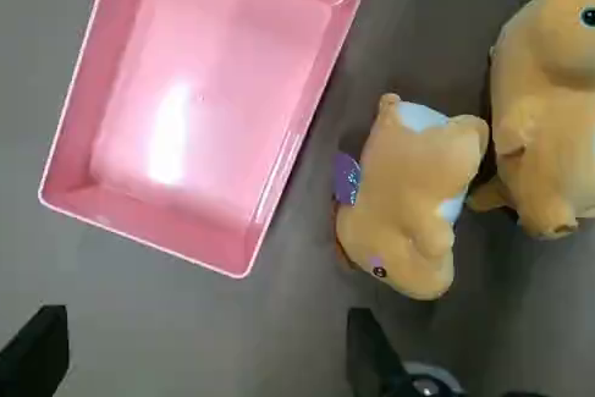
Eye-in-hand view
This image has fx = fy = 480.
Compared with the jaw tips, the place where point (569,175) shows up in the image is higher.
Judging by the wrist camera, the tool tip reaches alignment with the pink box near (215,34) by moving up.
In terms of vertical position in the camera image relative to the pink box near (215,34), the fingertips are further down.
